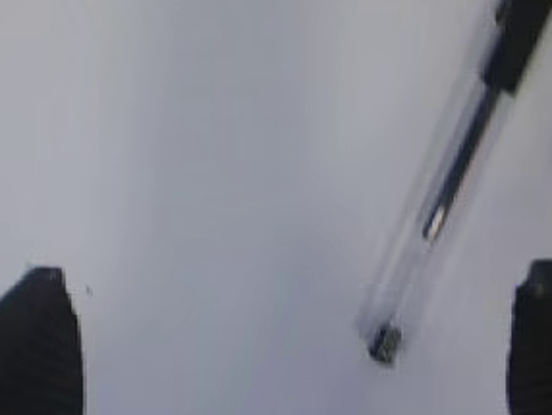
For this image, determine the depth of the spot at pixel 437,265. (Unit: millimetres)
approximately 277 mm

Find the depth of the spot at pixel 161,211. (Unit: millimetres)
approximately 271 mm

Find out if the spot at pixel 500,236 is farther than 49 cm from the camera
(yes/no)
no

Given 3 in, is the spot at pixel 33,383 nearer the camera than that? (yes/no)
no

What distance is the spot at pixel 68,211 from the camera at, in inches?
approximately 10.7 in

